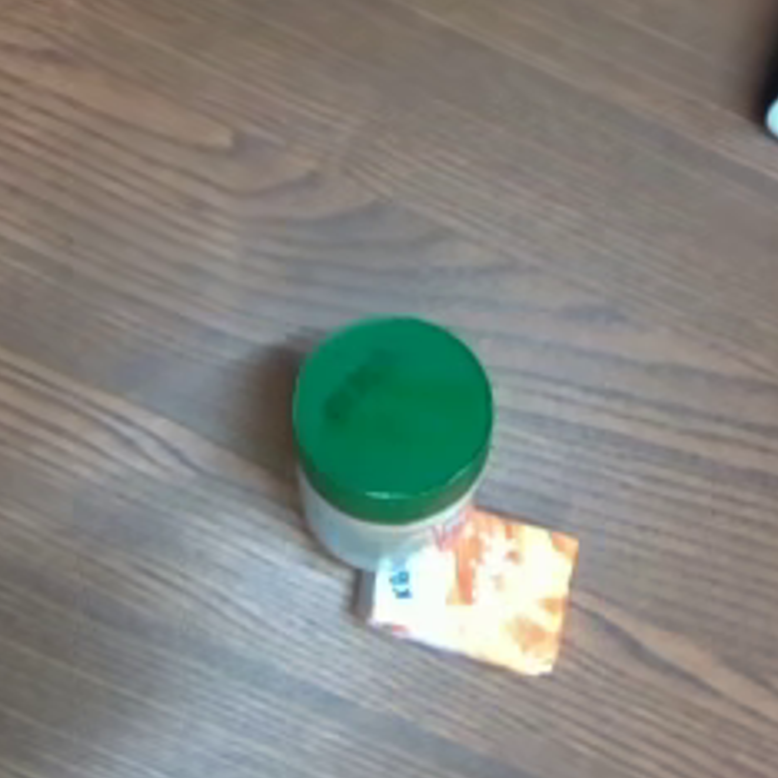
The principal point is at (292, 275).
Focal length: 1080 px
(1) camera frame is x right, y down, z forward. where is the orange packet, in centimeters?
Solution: (6.6, 12.2, 40.3)
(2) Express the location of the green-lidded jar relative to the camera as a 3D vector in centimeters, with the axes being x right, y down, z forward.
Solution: (3.4, 3.8, 35.4)
